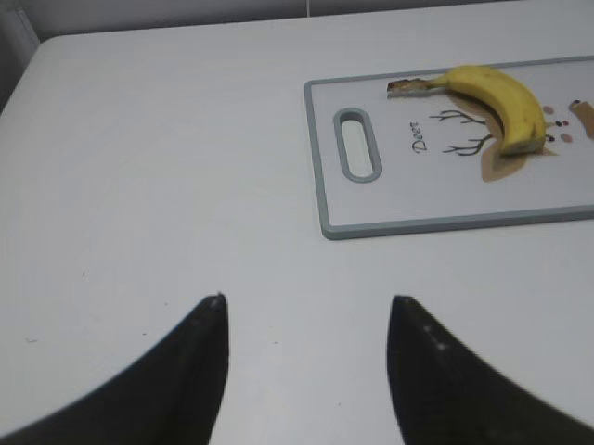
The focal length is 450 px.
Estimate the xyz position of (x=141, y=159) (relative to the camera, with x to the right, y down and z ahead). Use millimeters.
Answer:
(-166, -49, 482)

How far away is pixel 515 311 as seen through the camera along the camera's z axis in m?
0.35

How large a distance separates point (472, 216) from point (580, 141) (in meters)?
0.15

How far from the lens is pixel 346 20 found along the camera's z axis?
24.61 inches

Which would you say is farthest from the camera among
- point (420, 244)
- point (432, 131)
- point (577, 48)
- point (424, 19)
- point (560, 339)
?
point (424, 19)

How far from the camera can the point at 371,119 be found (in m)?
0.49

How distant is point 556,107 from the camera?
483mm

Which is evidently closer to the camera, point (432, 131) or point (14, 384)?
point (14, 384)

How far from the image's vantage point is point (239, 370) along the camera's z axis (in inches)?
13.18

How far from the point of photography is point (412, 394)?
3.87 inches

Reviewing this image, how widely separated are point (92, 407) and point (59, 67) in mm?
638

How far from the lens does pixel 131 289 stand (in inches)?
15.11

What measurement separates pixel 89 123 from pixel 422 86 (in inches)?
14.88

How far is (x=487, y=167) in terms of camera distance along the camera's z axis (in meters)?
0.44

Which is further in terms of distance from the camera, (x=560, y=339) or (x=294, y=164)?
(x=294, y=164)

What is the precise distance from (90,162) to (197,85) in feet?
0.52

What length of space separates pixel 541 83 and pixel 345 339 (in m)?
0.37

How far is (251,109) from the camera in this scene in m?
0.52

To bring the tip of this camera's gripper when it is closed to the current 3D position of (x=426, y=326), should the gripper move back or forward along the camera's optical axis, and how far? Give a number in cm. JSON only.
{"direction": "back", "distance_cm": 2.2}

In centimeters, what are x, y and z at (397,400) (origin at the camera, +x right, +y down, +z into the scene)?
(2.3, 4.7, 11.0)

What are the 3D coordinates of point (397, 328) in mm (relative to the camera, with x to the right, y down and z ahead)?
(23, 29, 107)

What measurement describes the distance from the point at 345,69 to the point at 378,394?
383 millimetres

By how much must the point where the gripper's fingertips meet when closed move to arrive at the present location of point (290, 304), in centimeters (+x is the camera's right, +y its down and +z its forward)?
(-1.0, 4.7, 24.6)

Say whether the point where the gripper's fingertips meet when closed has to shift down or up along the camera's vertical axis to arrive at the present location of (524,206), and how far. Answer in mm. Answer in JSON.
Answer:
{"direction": "up", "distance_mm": 32}

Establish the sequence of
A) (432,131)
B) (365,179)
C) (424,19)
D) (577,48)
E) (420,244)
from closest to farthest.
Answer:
(420,244), (365,179), (432,131), (577,48), (424,19)

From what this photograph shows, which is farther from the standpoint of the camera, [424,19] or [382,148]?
[424,19]

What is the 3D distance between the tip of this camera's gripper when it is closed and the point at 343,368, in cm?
23.0
